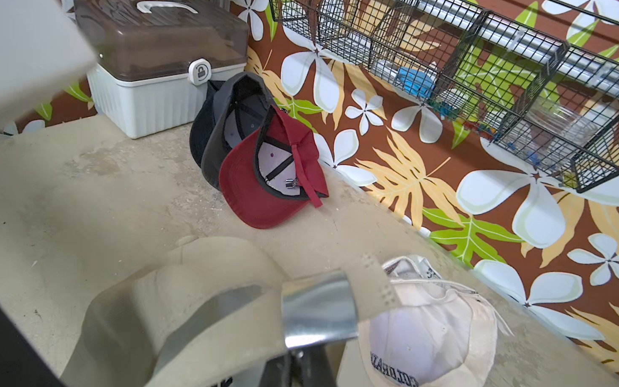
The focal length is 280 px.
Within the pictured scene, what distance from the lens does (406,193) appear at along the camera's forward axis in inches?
27.33

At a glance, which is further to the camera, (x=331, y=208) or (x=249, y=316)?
(x=331, y=208)

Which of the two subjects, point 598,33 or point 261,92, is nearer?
point 598,33

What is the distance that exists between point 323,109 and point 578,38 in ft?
1.515

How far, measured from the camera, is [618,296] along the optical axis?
21.67 inches

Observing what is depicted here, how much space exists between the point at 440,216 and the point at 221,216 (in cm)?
48.5

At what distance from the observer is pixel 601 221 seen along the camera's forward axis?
518 millimetres

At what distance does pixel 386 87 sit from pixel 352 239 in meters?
0.314

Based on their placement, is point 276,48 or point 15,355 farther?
point 276,48

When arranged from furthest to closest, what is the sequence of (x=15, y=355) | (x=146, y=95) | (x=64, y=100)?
(x=64, y=100), (x=146, y=95), (x=15, y=355)

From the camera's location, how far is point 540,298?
0.624m

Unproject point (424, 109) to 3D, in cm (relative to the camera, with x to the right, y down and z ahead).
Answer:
(23.4, -16.3, 59.7)

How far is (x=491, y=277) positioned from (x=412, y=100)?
1.323 feet

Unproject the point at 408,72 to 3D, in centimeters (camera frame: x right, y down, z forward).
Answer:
(14.9, -17.2, 43.5)

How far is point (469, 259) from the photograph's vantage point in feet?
2.210

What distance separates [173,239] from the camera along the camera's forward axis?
464 mm

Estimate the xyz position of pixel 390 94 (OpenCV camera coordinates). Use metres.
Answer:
(0.174, -0.202, 0.620)

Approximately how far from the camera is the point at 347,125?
0.708m

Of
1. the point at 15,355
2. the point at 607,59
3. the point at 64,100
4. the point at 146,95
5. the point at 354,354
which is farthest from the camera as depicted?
the point at 64,100

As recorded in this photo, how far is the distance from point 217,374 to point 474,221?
67.3 cm

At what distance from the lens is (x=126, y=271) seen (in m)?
0.406

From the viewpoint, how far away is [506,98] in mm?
514

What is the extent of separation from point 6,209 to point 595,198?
94.6 cm
